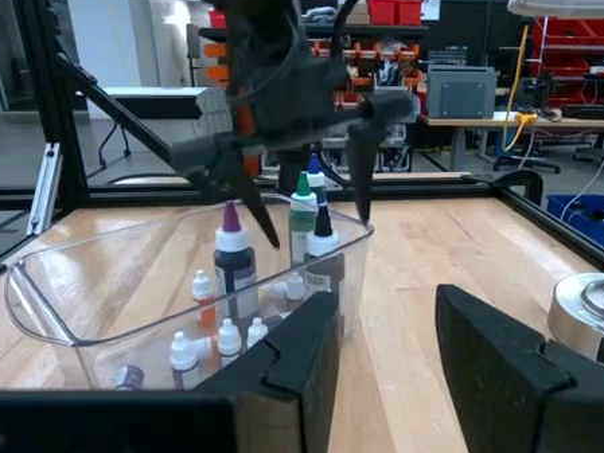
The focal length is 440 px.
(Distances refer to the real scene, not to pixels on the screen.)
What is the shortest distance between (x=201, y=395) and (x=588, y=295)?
42.2 centimetres

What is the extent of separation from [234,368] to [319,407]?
0.053ft

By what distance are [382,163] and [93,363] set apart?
80.94 inches

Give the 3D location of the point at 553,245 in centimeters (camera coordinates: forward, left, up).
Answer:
(55.3, -33.8, -2.5)

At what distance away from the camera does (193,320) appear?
25.6cm

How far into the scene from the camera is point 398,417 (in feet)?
0.977

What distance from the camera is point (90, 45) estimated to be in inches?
167.30

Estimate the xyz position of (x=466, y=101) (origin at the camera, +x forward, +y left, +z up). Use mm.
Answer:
(2137, -833, 635)

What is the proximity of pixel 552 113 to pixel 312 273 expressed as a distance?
98.94 inches

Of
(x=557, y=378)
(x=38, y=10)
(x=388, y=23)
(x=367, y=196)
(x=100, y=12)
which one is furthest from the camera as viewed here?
(x=100, y=12)

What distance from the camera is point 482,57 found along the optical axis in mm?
3365

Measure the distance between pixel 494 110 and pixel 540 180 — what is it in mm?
1627

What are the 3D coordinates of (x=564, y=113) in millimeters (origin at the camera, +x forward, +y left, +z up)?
(2331, -1489, 643)

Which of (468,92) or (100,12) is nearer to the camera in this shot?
(468,92)

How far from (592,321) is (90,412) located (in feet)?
1.337

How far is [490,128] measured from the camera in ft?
7.153

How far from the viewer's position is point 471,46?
332.2 centimetres

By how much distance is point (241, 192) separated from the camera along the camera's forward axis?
0.321 m

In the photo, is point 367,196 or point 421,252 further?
point 421,252

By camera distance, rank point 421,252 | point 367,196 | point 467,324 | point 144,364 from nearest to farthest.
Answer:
point 467,324, point 144,364, point 367,196, point 421,252

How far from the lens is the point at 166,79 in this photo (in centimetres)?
450.1

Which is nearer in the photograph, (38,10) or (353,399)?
(353,399)

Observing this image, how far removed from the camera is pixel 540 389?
5.8 cm
